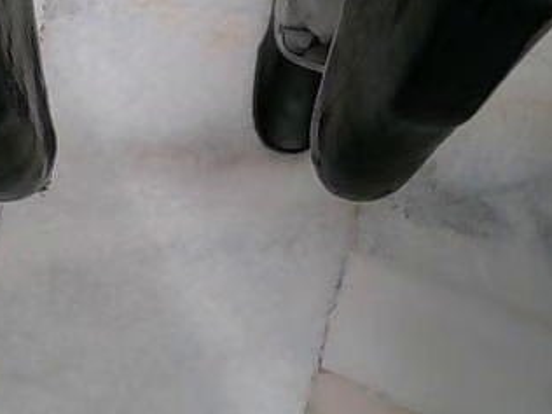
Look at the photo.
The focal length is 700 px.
Distance from the surface at <489, 82> to the surface at <275, 283>, in centimeters? Number only.
=> 55.2
I want to know how far the surface at <489, 82> is from the camera. (Unit: centimeters) Number only.
=> 7.8
Estimate depth: the surface at <275, 283>. (Unit: centimeters) Number only.
=> 62.3
What's the distance to the surface at <135, 219> from the camera position, in centimeters? Number only.
=> 61.8
How far does the camera sit from the surface at <502, 385>, in centimeters? Number only.
=> 63.8
The surface at <170, 82> — depth, in centimeters? Number only.
=> 61.4
